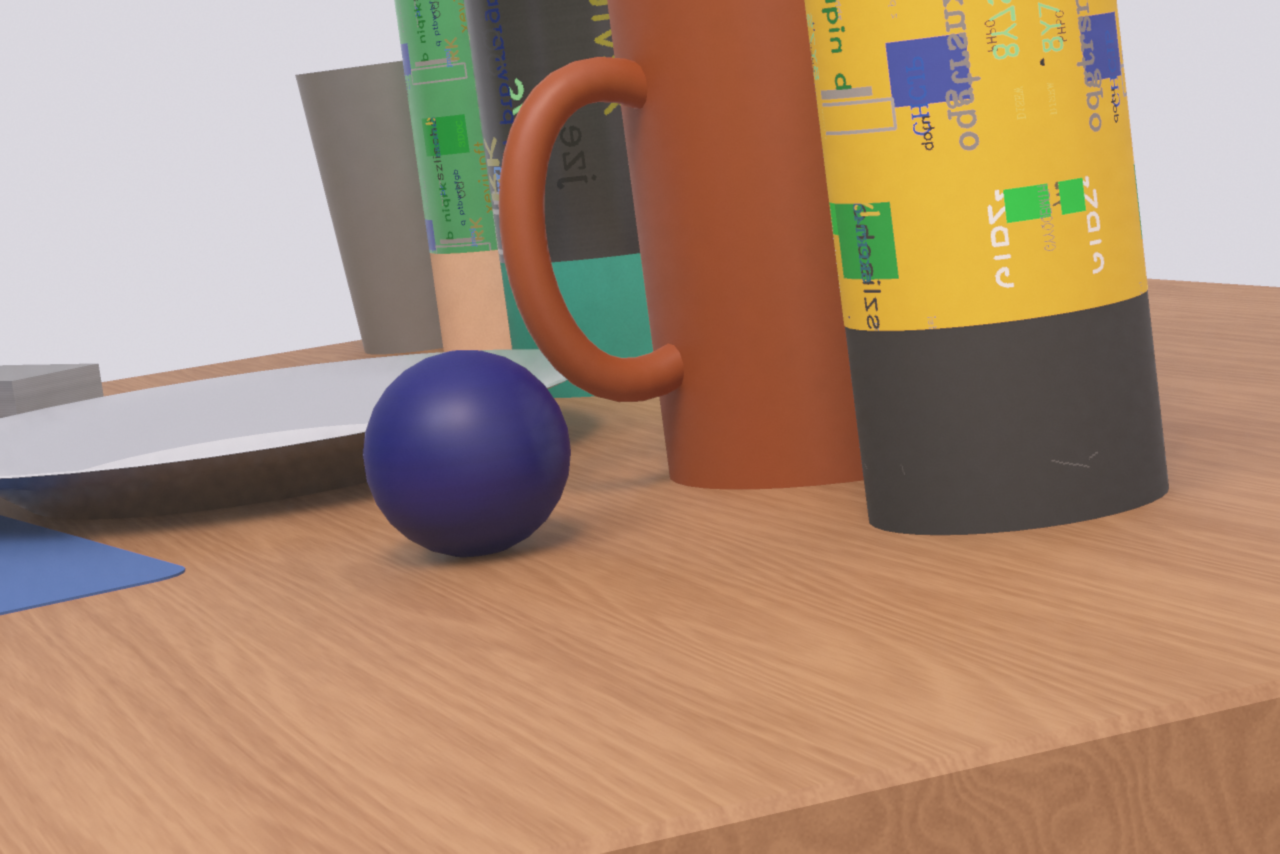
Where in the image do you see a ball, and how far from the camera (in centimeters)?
(466,453), 58.6 centimeters

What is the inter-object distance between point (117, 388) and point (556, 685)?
0.62m

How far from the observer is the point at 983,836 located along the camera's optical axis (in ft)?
1.32

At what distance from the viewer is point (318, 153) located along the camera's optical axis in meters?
1.06

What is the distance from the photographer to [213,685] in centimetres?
51.3

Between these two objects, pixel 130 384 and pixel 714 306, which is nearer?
pixel 714 306

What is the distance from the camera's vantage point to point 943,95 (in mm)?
548

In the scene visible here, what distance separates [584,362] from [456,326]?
314mm

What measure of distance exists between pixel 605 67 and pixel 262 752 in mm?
234

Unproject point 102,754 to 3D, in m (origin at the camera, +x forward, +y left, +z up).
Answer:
(0.470, 0.086, -0.052)

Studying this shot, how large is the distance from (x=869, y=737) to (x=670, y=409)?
257 mm

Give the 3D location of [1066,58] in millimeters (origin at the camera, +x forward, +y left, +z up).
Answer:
(550, -80, 69)

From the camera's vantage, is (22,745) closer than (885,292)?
Yes

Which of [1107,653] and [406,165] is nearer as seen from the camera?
[1107,653]

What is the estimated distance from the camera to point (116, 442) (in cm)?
82.4

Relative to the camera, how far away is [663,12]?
0.64 m

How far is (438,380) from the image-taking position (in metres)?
0.59

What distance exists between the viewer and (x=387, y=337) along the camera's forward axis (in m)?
1.06
